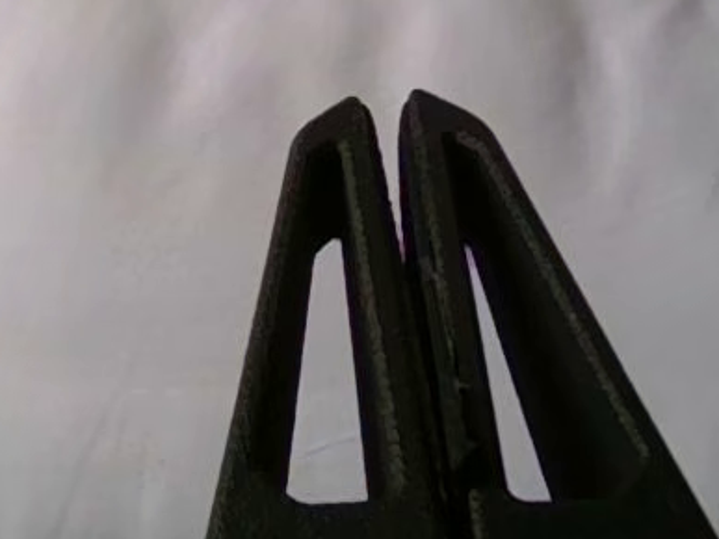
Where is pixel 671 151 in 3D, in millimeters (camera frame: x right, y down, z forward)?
(86, -33, 340)

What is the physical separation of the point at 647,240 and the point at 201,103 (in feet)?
0.41

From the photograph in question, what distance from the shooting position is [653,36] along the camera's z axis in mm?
363

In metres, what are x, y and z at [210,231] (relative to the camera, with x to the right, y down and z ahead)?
(-0.039, -0.010, 0.311)

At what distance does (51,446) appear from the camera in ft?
0.90

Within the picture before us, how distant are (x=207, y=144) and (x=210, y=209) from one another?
22 mm

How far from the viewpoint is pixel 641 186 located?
1.089 ft

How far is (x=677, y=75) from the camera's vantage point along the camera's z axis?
0.35m

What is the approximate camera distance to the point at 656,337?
30.6 cm

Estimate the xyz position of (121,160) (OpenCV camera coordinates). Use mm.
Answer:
(-64, -29, 319)

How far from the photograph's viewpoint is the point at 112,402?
11.06 inches

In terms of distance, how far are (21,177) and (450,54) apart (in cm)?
12.8

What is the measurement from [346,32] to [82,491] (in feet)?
0.52

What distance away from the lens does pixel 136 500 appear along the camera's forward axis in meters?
0.27

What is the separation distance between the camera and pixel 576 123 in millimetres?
343

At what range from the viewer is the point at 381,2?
0.36 meters
